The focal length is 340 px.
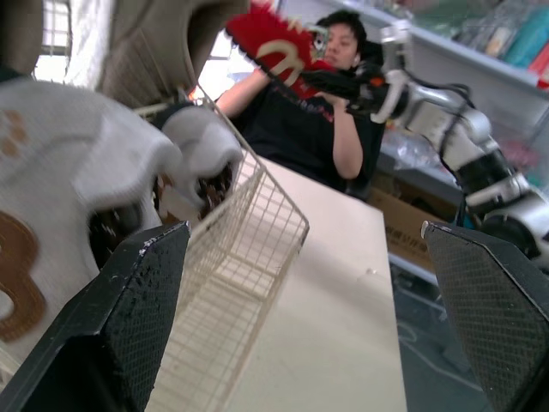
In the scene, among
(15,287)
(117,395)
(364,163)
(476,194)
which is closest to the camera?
(117,395)

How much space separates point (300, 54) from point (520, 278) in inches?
15.24

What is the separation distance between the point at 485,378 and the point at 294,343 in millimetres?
302

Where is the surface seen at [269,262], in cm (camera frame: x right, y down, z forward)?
(-0.7, 7.4, 44.8)

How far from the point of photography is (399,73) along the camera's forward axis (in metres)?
0.405

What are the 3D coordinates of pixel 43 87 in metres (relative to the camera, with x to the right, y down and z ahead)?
(-0.080, -0.041, 0.115)

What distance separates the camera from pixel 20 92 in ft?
0.364

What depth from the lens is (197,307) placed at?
343 mm

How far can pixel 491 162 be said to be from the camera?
394 mm

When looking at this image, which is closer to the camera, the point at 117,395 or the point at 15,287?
the point at 117,395

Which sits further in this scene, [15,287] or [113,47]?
[113,47]

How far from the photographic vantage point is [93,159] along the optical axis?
0.108 metres

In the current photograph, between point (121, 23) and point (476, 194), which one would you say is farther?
point (476, 194)

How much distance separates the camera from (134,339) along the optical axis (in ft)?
0.212

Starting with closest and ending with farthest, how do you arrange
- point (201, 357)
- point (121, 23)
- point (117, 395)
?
point (117, 395)
point (121, 23)
point (201, 357)

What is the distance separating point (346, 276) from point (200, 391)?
0.913 ft

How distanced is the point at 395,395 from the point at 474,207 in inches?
9.35

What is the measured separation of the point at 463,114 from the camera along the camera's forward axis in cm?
40.0

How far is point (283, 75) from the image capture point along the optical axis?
1.348 feet

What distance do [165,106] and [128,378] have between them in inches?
8.16

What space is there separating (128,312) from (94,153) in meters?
0.067

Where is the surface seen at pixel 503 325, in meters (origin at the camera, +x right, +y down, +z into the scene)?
(0.045, 0.024, 0.066)

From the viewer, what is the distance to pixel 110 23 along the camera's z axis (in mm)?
215
